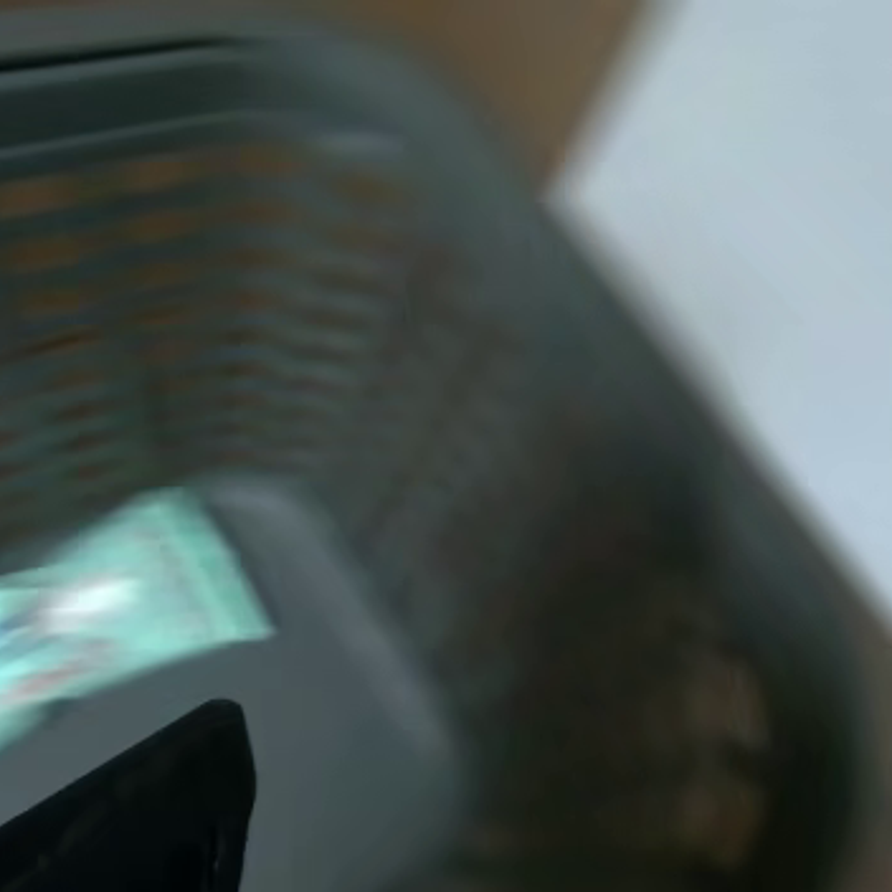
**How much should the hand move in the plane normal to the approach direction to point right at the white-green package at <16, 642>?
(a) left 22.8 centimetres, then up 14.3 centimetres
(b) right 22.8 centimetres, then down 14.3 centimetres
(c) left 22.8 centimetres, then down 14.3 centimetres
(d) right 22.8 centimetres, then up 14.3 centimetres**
c

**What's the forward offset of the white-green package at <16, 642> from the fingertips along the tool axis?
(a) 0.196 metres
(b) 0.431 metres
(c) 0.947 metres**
a

